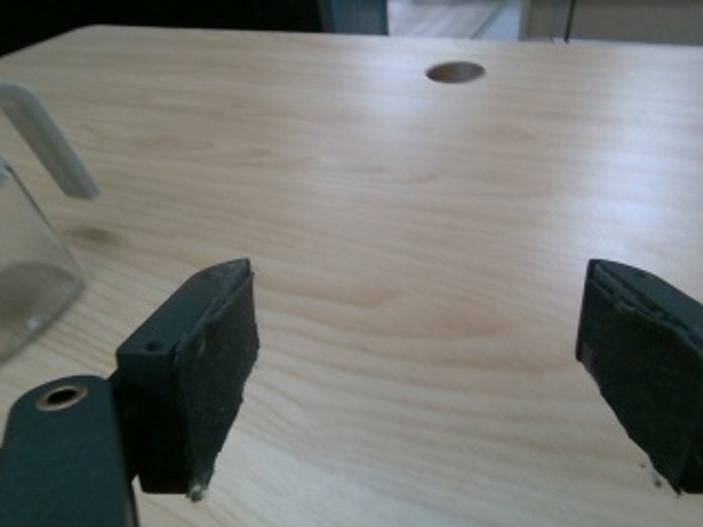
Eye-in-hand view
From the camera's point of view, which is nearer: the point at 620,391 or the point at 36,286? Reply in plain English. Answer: Should be the point at 620,391.
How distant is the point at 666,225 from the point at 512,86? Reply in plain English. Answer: Approximately 7.3 in.
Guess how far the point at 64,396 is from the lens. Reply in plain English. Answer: Close to 2.6 in.
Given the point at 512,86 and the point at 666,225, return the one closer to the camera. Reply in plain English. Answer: The point at 666,225 is nearer the lens.
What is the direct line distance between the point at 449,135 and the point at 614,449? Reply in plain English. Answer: It comes to 8.8 in.
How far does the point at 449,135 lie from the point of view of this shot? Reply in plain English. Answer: Estimated at 12.5 in.
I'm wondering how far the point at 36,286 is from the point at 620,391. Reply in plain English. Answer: My estimate is 9.4 in.
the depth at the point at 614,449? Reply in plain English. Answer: 5.9 in or so.
